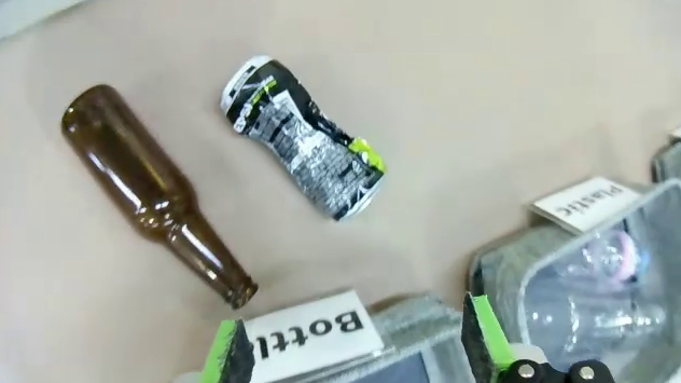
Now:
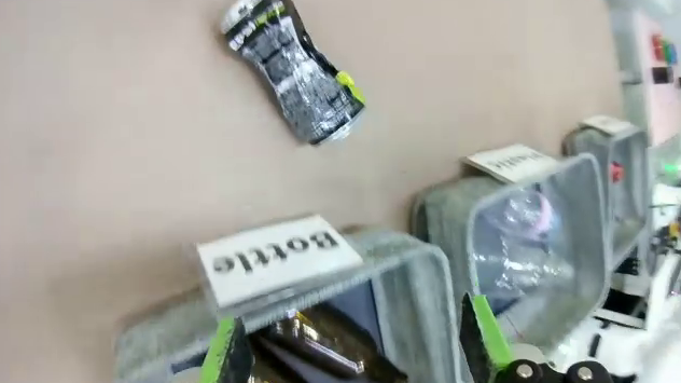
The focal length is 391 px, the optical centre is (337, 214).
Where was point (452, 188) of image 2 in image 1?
[512, 243]
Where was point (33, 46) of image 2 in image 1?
[57, 149]
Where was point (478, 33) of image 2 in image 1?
[533, 56]
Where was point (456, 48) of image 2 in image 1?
[507, 78]
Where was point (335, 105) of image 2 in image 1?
[347, 178]
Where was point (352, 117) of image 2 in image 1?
[370, 187]
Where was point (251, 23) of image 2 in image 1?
[246, 103]
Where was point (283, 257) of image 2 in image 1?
[303, 340]
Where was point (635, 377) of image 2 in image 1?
out of view
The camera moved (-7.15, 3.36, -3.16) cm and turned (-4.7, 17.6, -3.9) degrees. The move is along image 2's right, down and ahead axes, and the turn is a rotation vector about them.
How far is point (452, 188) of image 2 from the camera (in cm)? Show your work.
Match in image 1: (512, 243)
Lens distortion: too large to triangulate
Estimated depth ≈ 40.1 cm
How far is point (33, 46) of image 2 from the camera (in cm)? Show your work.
Match in image 1: (57, 149)
Lens distortion: too large to triangulate
Estimated depth ≈ 20.9 cm
